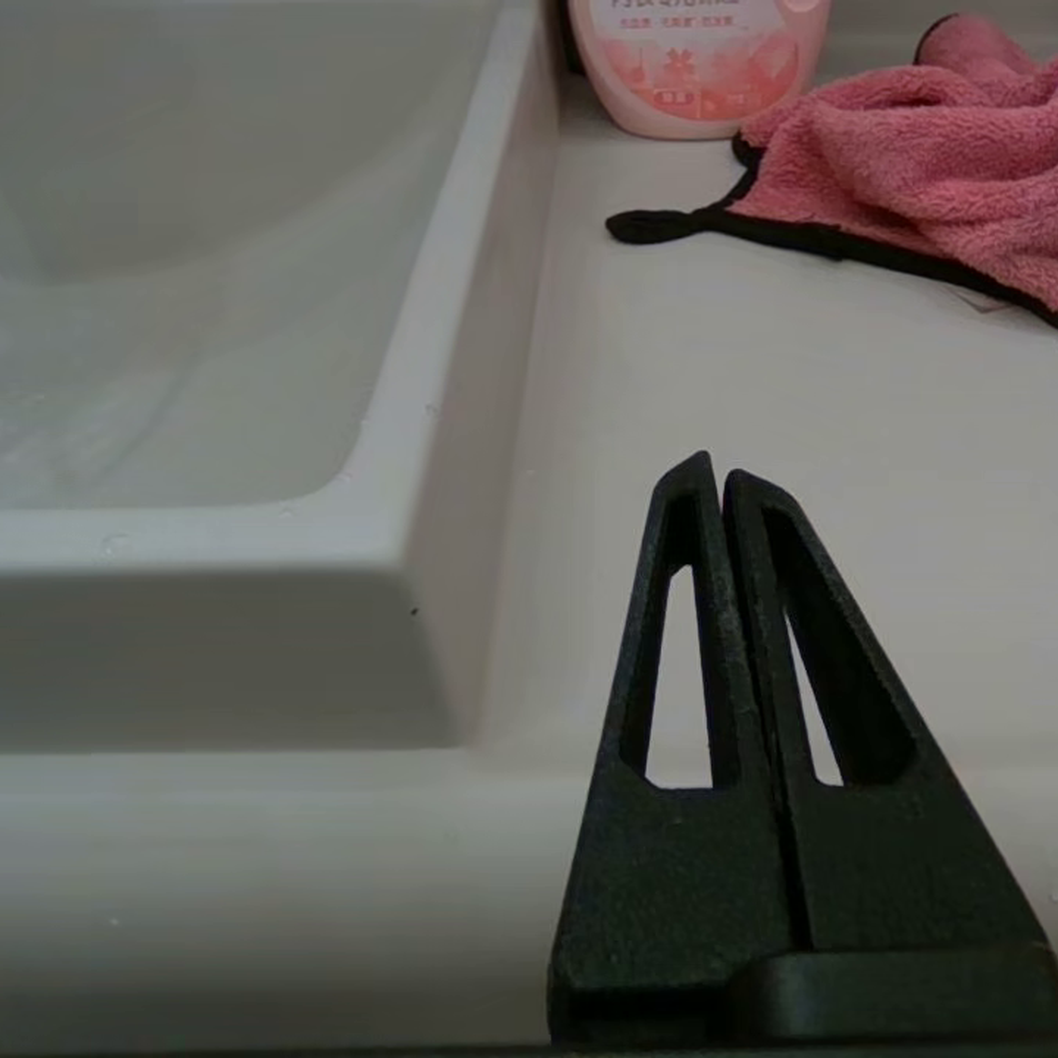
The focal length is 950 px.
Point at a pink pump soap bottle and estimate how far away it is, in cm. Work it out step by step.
Pixel: (691, 60)
Edge pixels: (587, 69), (813, 69)
Span in the image = 813 − 587 = 226 px
Physical span ≈ 9.4 cm
Distance = focal length × physical span ÷ span in the image = 950 × 9.4 ÷ 226 = 39.5 cm
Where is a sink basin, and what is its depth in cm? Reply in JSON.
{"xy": [181, 203], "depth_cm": 41.3}
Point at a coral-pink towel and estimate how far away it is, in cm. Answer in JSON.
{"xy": [985, 171], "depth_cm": 29.9}
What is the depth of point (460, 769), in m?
0.19
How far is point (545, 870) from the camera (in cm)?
17.4
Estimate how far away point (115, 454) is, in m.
0.33
